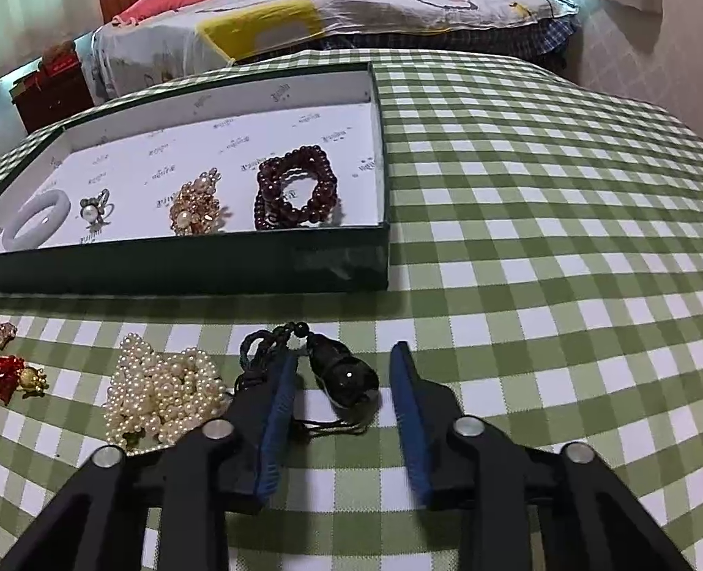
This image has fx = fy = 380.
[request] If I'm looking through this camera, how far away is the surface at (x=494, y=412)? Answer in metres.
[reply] It's about 0.116 metres away.
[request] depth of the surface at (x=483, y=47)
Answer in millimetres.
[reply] Somewhere near 836 millimetres.
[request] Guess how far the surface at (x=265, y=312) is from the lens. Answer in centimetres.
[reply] Maybe 15.3 centimetres.
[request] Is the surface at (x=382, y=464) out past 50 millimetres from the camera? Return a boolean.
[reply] true
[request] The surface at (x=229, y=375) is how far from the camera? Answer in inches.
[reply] Close to 5.3 inches.
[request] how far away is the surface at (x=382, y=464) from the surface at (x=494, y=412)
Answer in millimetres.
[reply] Looks like 41 millimetres.
